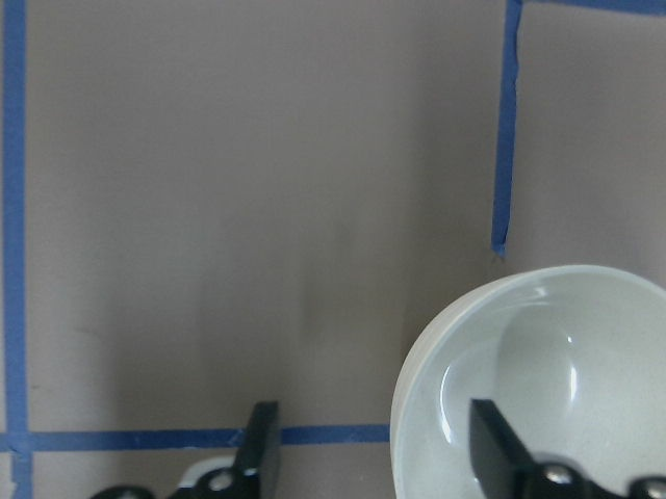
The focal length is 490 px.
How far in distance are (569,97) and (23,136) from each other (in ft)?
0.89

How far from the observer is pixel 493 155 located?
255 millimetres

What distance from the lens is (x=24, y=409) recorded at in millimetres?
238

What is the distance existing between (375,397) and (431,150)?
0.14m

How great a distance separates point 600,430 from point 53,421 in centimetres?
27.9

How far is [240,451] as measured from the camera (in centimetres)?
12.6

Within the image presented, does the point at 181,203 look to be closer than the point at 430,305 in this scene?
Yes

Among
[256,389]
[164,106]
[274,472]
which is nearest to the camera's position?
[274,472]

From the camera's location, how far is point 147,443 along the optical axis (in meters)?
0.25

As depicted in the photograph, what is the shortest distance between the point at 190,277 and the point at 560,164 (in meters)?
0.20

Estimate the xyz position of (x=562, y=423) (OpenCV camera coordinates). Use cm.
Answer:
(11.9, 9.5, 26.1)

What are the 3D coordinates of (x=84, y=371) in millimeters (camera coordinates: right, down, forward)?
(-127, 61, 241)

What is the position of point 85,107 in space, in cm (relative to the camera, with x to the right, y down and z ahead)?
(-11.9, -6.5, 22.5)

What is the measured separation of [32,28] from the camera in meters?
0.22

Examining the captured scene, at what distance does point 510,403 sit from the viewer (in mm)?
258

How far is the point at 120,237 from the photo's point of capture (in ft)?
0.77

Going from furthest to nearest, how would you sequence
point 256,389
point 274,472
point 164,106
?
point 256,389
point 164,106
point 274,472

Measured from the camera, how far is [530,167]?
0.26 metres

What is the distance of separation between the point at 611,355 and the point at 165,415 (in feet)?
0.76

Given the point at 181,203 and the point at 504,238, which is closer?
the point at 181,203

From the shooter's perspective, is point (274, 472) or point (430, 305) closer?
point (274, 472)

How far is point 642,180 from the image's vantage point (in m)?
0.27

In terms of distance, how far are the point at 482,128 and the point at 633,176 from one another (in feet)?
0.30
